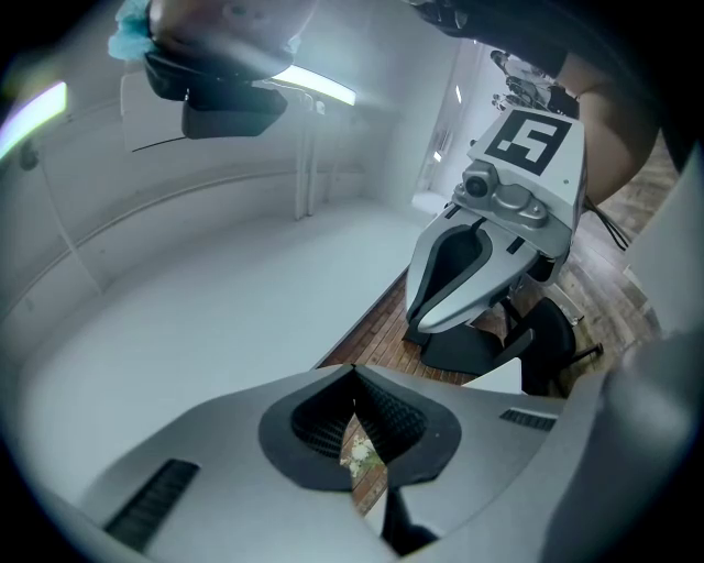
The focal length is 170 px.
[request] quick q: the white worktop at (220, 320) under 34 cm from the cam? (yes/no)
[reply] no
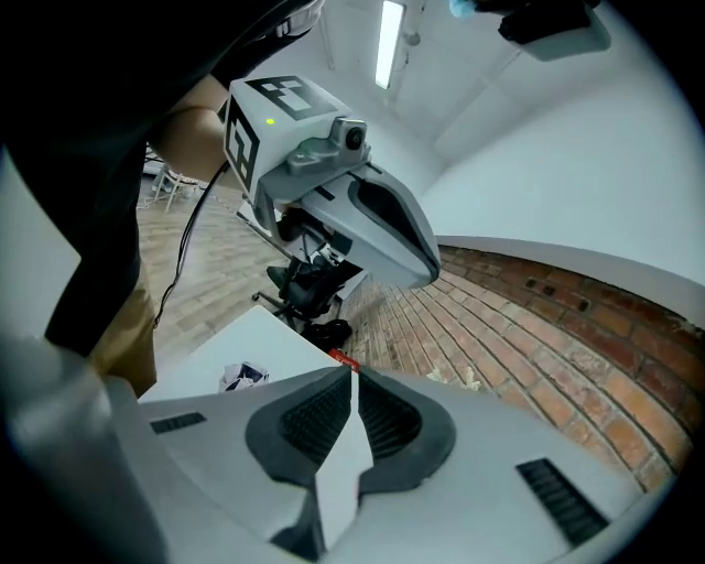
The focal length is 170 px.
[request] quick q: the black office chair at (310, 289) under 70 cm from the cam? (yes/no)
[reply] no
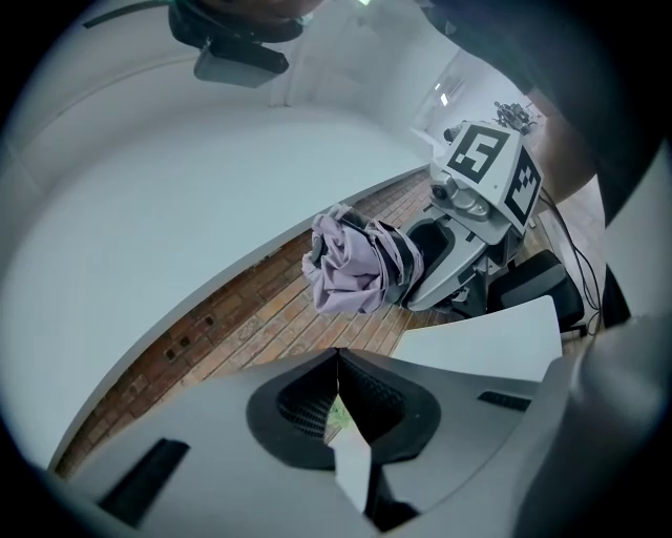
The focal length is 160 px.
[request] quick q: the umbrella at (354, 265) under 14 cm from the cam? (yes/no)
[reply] yes
